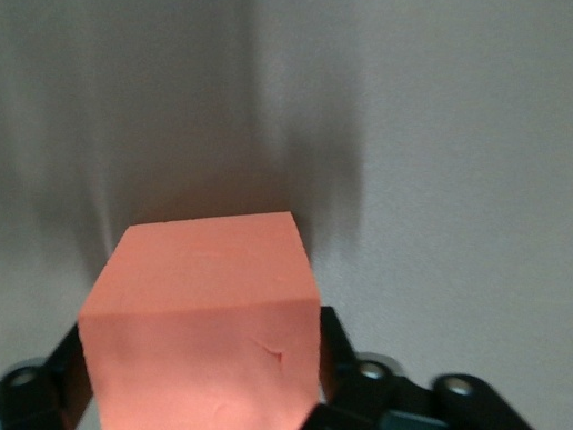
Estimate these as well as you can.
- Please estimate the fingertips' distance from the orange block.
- 49 millimeters
